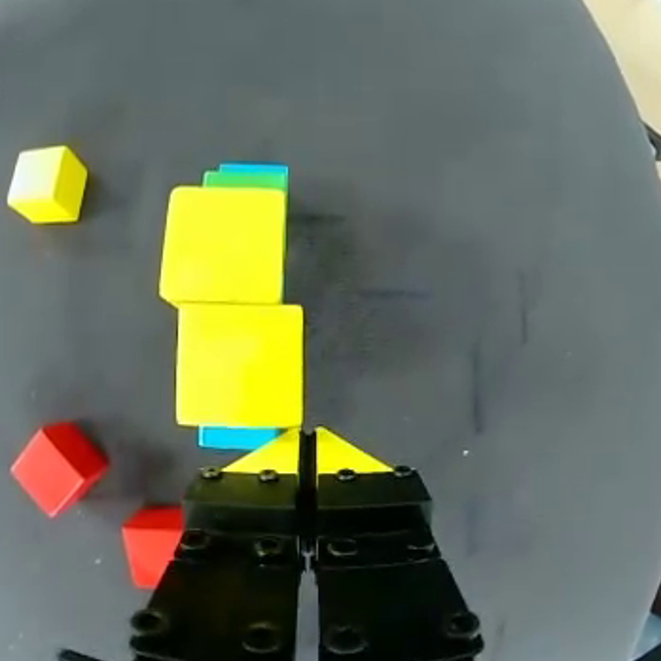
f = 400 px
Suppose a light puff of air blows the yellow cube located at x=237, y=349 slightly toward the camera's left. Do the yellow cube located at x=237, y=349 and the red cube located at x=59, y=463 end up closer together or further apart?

closer together

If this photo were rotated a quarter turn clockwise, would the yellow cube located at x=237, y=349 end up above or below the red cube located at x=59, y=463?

below

